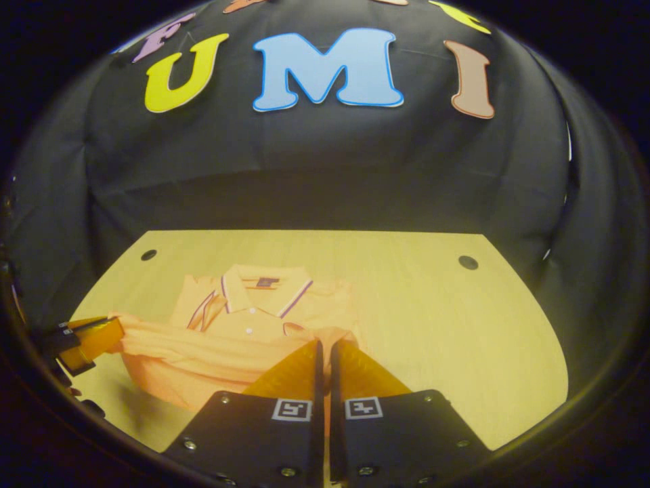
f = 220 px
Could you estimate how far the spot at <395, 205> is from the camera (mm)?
It's roughly 520 millimetres from the lens.
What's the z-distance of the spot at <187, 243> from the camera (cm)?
Somewhere near 52.5 centimetres.
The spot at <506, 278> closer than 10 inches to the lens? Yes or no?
No
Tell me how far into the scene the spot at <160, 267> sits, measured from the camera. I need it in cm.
The depth is 43.2 centimetres.
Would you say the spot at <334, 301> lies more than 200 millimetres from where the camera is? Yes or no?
Yes
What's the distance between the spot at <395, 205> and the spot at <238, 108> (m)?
About 0.480 metres, straight-line.
